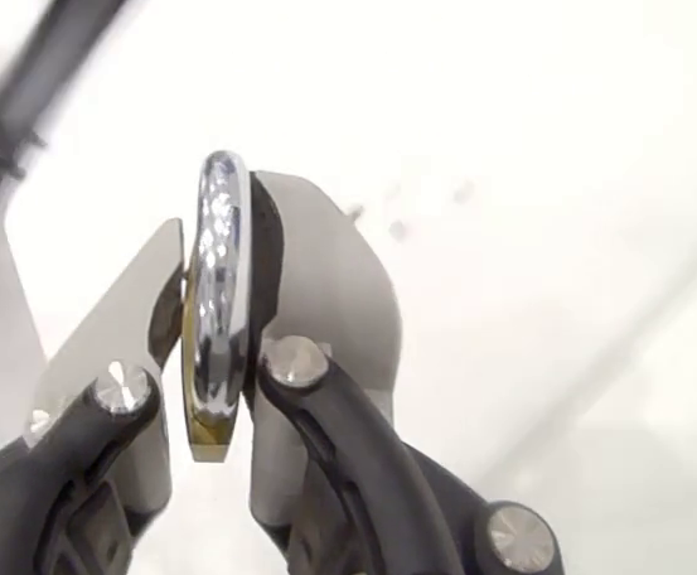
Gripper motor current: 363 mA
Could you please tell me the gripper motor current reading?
363 mA
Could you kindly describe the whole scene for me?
A gripper with grey fingertips and black linkages is holding a shiny silver and gold-coloured item. The background is a very bright, mostly white surface that looks blurry, with a few faint spots and a dark blurred bar in the upper left corner.
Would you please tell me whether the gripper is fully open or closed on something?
Closed on an object
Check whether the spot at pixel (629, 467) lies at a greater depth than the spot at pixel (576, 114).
No
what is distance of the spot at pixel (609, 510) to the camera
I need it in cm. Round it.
About 18 cm
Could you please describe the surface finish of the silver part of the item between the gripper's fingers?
It is smooth and shiny like chrome, with patchy bright and dark reflections on it.
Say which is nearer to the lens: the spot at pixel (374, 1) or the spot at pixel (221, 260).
The spot at pixel (221, 260)
